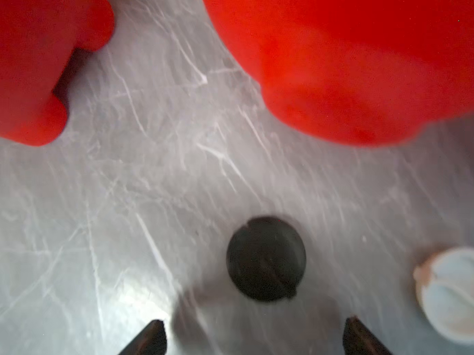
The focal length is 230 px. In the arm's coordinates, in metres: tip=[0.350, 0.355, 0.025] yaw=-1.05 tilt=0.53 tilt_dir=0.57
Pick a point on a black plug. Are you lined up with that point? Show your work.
Black plug: pixel (265, 258)
Where the gripper would land: (257, 322)
Error right in the picture: about 0.003 m
Error up in the picture: about 0.028 m
Picture right, in the arm's axes = (cos(yaw), sin(yaw)) = (cos(-1.05), sin(-1.05)) = (0.498, -0.867)
Picture up, in the arm's axes = (-sin(yaw), cos(yaw)) = (0.867, 0.498)
Move = error right * picture right + error up * picture up = 0.003 * (0.498, -0.867) + 0.028 * (0.867, 0.498) = (0.026, 0.011) m
Target = tip + move = (0.350, 0.355) + (0.026, 0.011) = (0.376, 0.366) m
Distance to move = sqrt(0.026^2 + 0.011^2) = 0.028 m
Lined up (within 0.02 m)? 0.028 >= 0.02, so no
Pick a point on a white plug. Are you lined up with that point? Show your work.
White plug: pixel (463, 295)
Where the gripper would land: (257, 322)
Error right in the picture: about 0.085 m
Error up in the picture: about 0.014 m
Picture right, in the arm's axes = (cos(yaw), sin(yaw)) = (cos(-1.05), sin(-1.05)) = (0.498, -0.867)
Picture up, in the arm's axes = (-sin(yaw), cos(yaw)) = (0.867, 0.498)
Move = error right * picture right + error up * picture up = 0.085 * (0.498, -0.867) + 0.014 * (0.867, 0.498) = (0.054, -0.067) m
Target = tip + move = (0.350, 0.355) + (0.054, -0.067) = (0.404, 0.288) m
Distance to move = sqrt(0.054^2 + (-0.067)^2) = 0.086 m
Lined up (within 0.02 m)? 0.086 >= 0.02, so no
